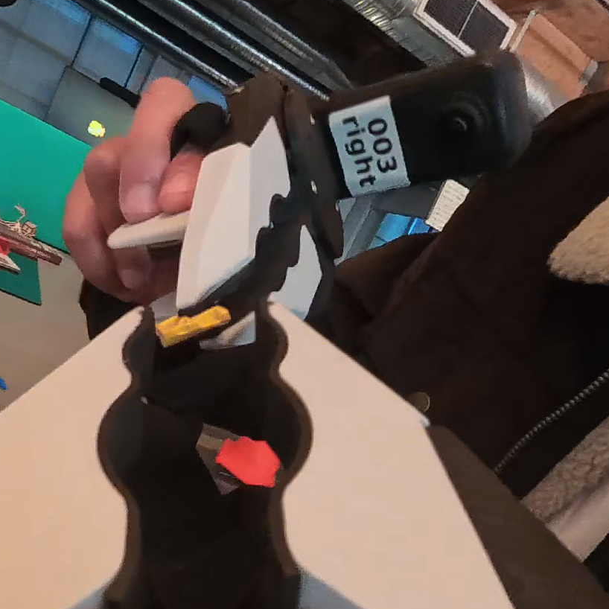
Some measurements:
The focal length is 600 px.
> depth check: the spot at pixel <418, 128> beyond the spot at pixel <432, 332>? Answer yes or no.
No.
> What's the camera's distance to the spot at pixel <598, 255>?
32.5 cm.
> What's the distance to the spot at pixel <116, 175> from the camera position?
23.1 cm.
> Find how much deeper the spot at pixel <246, 509> is than the spot at pixel <146, 236> in this image.
26.5 cm.
> Let me check the distance from the spot at pixel <418, 128> to the spot at pixel <432, 332>.
17.0 cm.
> Please estimate how far the spot at pixel <116, 175> lies from the spot at pixel <598, 255>.
23.6 cm.
